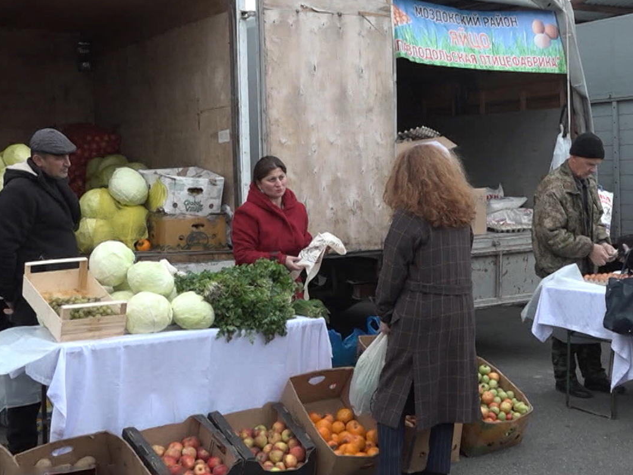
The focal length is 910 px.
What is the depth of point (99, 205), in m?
6.76
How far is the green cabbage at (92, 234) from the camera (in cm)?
665.2
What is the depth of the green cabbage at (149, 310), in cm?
456.2
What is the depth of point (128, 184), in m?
6.77
